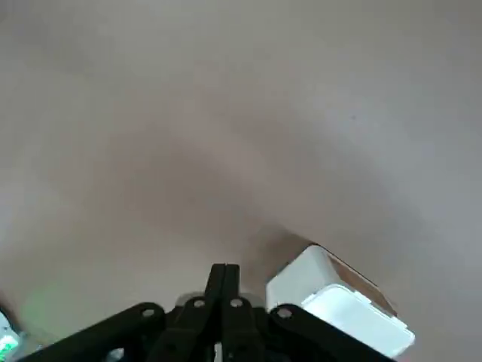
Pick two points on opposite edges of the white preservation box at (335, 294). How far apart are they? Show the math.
Real size ≈ 20.4 cm
Opposite edges: (280, 272), (399, 319)
Apparent size = √((399 − 280)² + (319 − 272)²) = 128 px
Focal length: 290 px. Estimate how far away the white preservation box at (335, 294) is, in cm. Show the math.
Depth = focal length × real size / apparent size = 290 × 20.4 / 128 = 46.2 cm
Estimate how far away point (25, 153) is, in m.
0.41
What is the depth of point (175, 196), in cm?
45.6
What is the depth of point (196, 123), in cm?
40.7
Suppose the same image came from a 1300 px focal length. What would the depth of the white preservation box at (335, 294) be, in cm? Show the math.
Depth = focal length × real size / apparent size = 1300 × 20.4 / 128 = 207.2 cm
